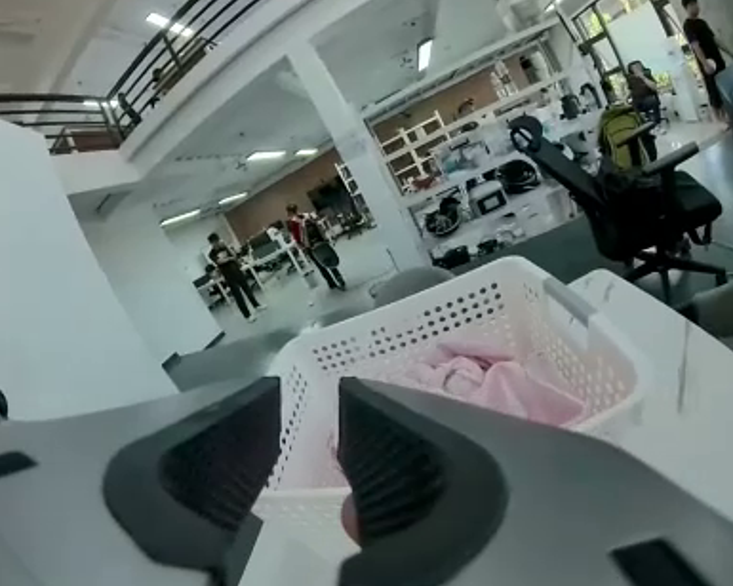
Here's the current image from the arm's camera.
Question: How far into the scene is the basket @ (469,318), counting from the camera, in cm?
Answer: approximately 40.4cm

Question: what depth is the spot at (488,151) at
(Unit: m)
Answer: approximately 2.130m

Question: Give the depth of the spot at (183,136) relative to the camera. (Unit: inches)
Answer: approximately 90.0in

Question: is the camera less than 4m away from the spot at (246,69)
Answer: yes

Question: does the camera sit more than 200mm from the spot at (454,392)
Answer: yes

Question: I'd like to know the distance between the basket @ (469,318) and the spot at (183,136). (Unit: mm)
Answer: approximately 3188mm

